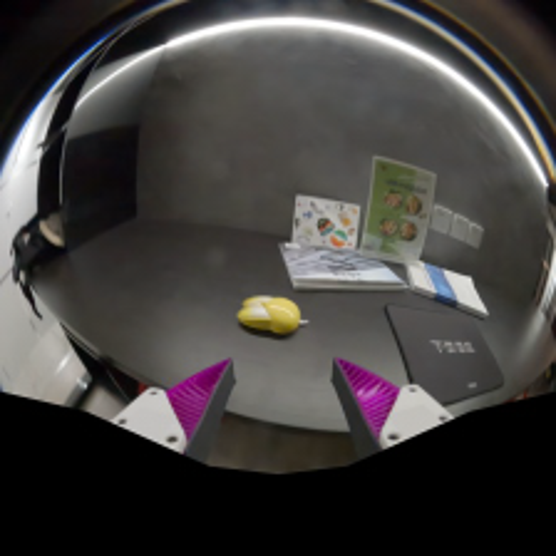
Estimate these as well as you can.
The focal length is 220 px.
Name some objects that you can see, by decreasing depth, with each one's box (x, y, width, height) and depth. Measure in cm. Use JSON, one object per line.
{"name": "white patterned card", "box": [290, 196, 70, 52], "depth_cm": 65.0}
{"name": "white wall socket", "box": [432, 206, 22, 27], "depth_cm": 58.6}
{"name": "green menu sign", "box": [360, 156, 77, 105], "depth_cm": 54.7}
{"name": "white blue paper stack", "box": [407, 261, 82, 57], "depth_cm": 52.6}
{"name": "white book", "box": [280, 243, 127, 47], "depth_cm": 50.8}
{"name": "yellow computer mouse", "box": [238, 295, 67, 40], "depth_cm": 31.4}

